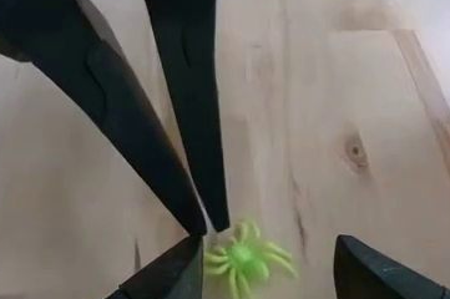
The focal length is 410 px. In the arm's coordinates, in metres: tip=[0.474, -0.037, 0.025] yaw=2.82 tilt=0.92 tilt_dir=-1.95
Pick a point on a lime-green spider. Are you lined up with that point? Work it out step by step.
Lime-green spider: pixel (239, 259)
Spot straight below the gripper: (268, 287)
Offset right in the picture ~ -0.008 m
Offset up in the picture ~ 0.009 m
Picture right, in the arm's axes = (cos(yaw), sin(yaw)) = (cos(2.82), sin(2.82)) = (-0.949, 0.316)
Picture up, in the arm's axes = (-sin(yaw), cos(yaw)) = (-0.316, -0.949)
Move = offset right * picture right + offset up * picture up = -0.008 * (-0.949, 0.316) + 0.009 * (-0.316, -0.949) = (0.005, -0.011) m
Target = tip + move = (0.474, -0.037) + (0.005, -0.011) = (0.479, -0.048) m
Distance to move = sqrt(0.005**2 + (-0.011)**2) = 0.012 m
Lined up (within 0.02 m)? 0.012 < 0.02, so yes
